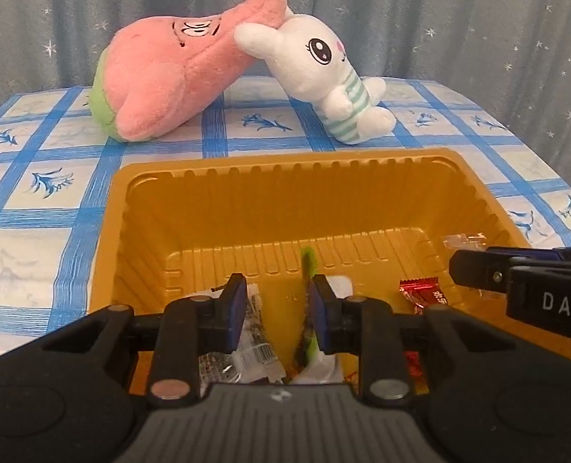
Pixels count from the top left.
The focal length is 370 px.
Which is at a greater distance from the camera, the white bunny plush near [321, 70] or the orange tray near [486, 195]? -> white bunny plush
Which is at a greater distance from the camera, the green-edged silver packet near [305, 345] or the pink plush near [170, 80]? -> pink plush
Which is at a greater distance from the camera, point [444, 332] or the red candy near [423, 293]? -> red candy near [423, 293]
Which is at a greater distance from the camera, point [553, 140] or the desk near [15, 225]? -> point [553, 140]
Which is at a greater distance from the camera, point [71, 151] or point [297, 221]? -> point [71, 151]
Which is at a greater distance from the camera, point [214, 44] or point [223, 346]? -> point [214, 44]
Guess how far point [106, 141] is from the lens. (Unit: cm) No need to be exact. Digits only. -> 38
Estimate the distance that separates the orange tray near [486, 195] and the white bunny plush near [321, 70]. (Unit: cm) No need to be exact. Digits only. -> 19
